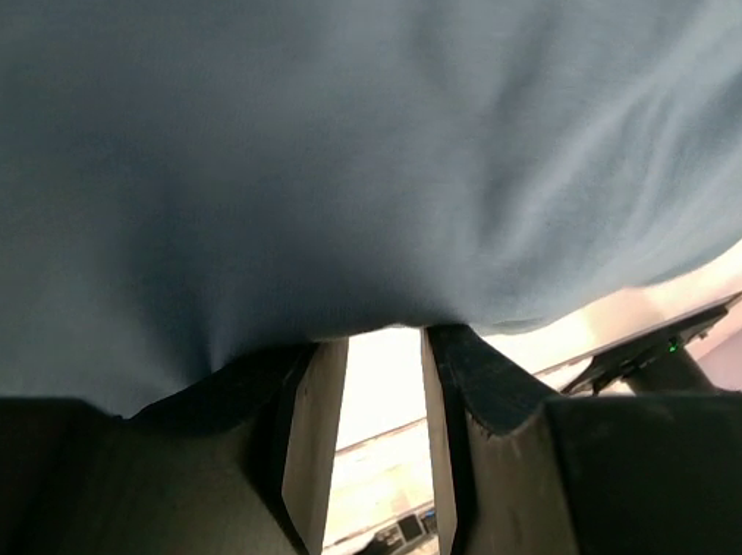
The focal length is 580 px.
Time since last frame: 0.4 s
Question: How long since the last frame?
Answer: It has been 0.4 s since the last frame.

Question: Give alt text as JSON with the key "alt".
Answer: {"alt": "Blue-grey fabric filling the upper view above two dark gripper fingers, with a pale surface behind"}

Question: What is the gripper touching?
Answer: It appears to be touching the lower edge of a blue-grey cloth with its fingertips.

Question: In this image, how far are the gripper's fingertips from the hanging cloth near <368, 95>?
Answer: 0.069 m

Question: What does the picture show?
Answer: A large piece of blue-grey fabric hangs in front of a gripper's two fingers, with a bright, pale surface and some dark equipment behind.

